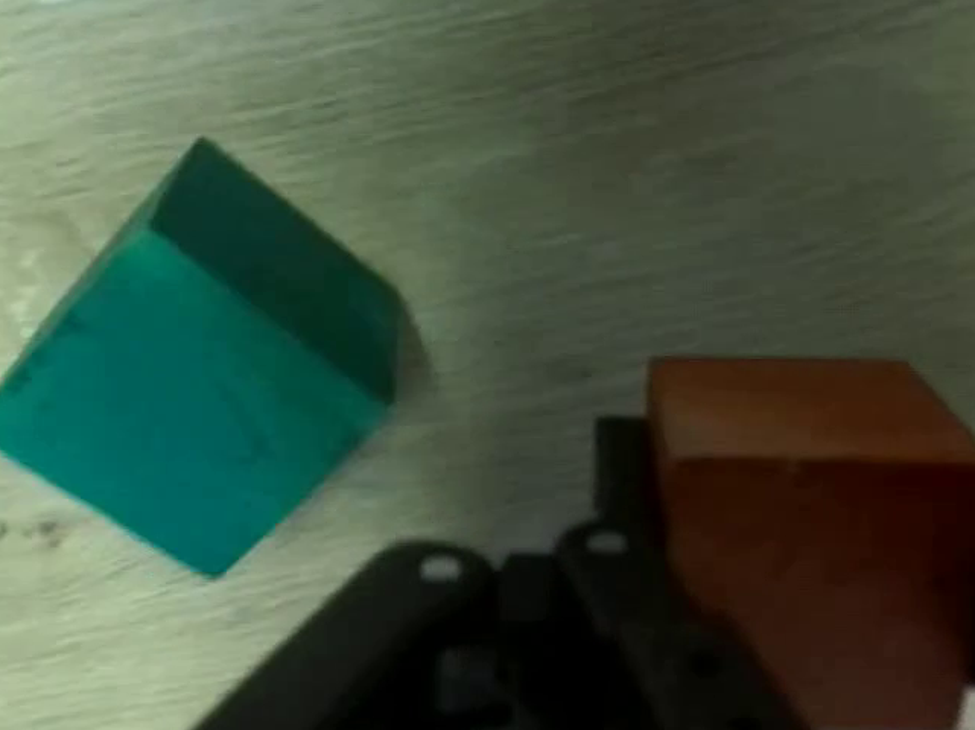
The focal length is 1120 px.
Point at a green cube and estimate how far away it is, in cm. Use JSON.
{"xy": [195, 391], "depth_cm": 18.5}
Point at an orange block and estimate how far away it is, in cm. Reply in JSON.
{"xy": [823, 467], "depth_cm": 13.5}
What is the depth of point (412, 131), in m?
0.22
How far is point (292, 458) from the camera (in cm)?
19.3
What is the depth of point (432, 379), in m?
0.25
